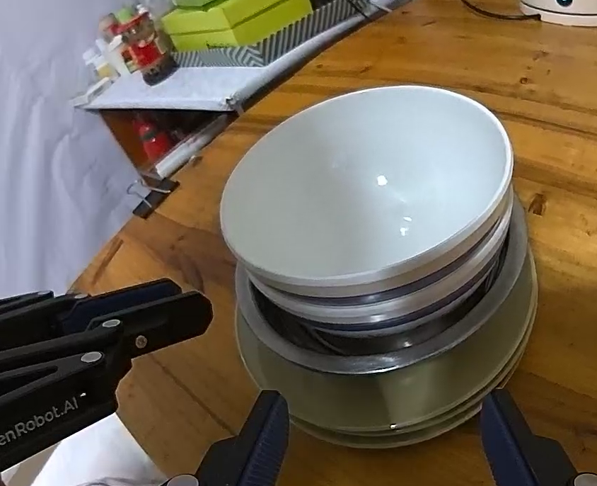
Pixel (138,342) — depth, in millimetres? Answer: Approximately 155 mm.
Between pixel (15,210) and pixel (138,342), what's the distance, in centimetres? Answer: Roughly 108.3 cm.
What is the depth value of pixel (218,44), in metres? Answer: Looks like 0.630 m.
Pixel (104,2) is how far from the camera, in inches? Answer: Around 37.3 in.
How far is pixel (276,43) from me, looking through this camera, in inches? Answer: It's roughly 22.5 in from the lens.
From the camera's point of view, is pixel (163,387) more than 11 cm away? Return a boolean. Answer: True
